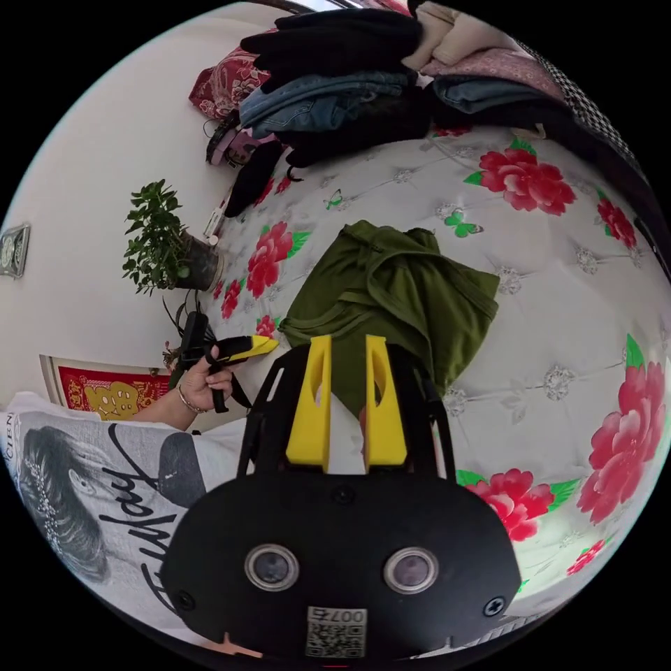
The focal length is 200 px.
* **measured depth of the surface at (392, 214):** 0.269 m
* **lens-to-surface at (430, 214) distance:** 0.232 m
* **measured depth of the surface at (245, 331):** 0.492 m
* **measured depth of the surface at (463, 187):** 0.200 m
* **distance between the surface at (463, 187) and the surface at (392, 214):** 0.122 m
